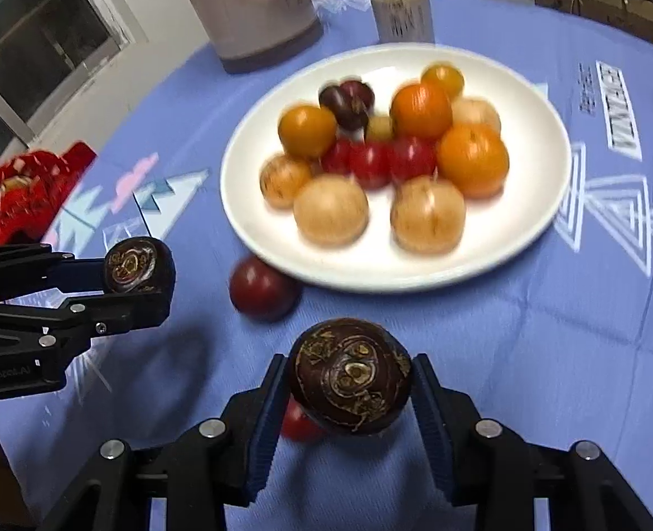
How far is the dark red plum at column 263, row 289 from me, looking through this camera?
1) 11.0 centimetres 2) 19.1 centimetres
2
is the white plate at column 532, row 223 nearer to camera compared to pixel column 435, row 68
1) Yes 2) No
1
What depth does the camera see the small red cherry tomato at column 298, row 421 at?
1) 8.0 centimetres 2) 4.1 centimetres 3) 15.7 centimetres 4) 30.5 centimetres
3
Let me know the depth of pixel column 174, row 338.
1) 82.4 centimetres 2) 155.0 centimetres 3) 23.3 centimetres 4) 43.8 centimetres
3
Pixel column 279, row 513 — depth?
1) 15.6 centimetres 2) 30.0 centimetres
1
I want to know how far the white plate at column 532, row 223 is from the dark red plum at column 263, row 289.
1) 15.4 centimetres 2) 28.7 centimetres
1
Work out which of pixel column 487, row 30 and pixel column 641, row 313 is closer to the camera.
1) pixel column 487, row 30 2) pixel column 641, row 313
2
